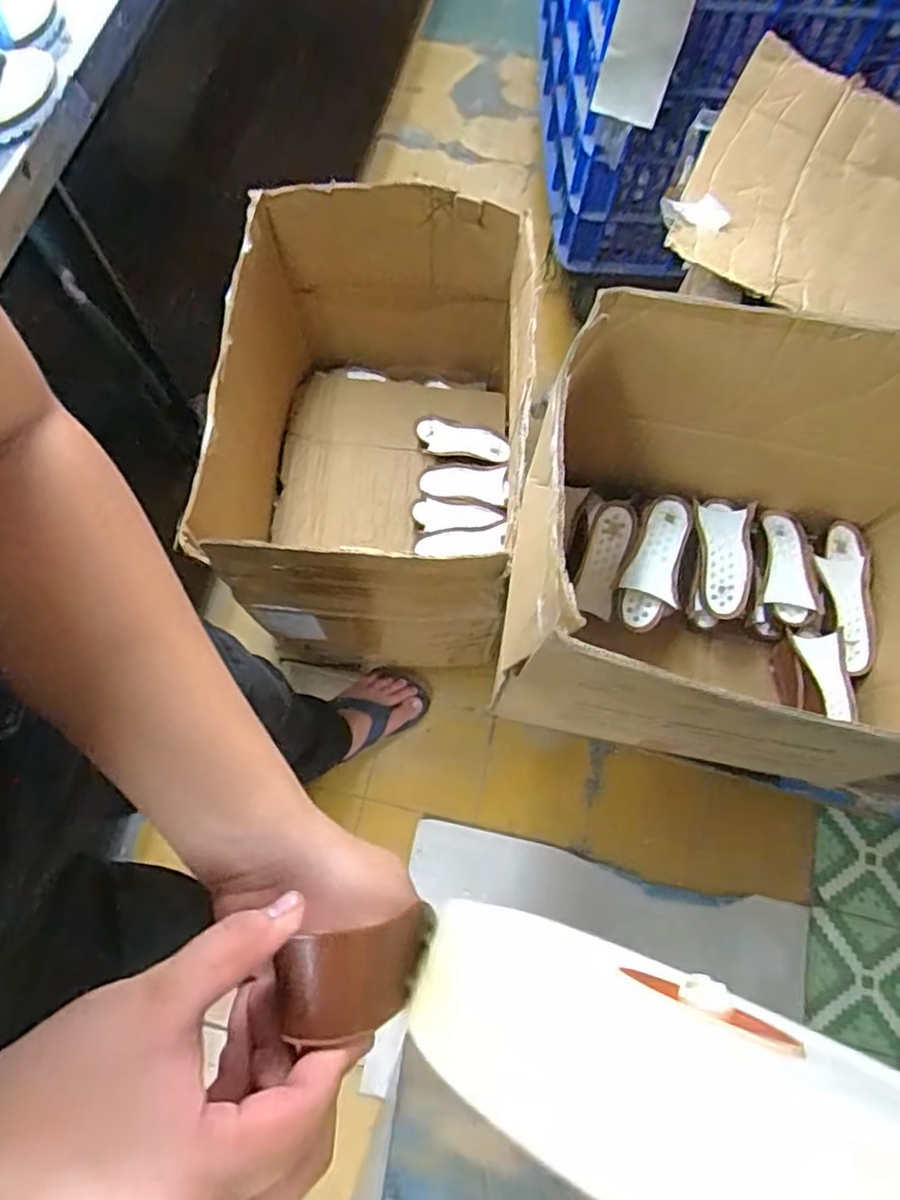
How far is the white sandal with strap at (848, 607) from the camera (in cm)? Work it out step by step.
Edges: (828, 527), (871, 667)
Physical size: about 20.3 cm
Size in the image = sqrt((871 - 828)^2 + (667 - 527)^2) = 146 px
Focal length: about 670 px
Depth = focal length * physical size / size in the image = 670 * 20.3 / 146 = 93.2 cm
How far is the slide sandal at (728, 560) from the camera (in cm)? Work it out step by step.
Edges: (724, 501), (724, 621)
Physical size: about 16.8 cm
Size in the image = 621 - 501 = 120 px
Depth = focal length * physical size / size in the image = 670 * 16.8 / 120 = 93.8 cm
